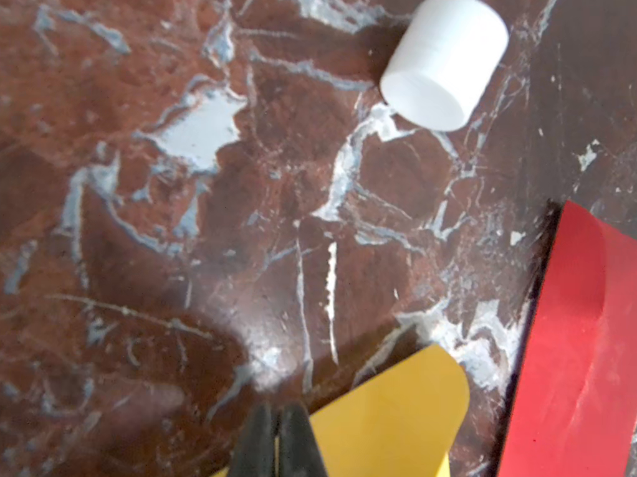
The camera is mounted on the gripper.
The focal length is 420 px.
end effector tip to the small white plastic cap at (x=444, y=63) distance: 86 mm
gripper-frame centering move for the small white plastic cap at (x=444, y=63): 38 mm to the right and 69 mm up
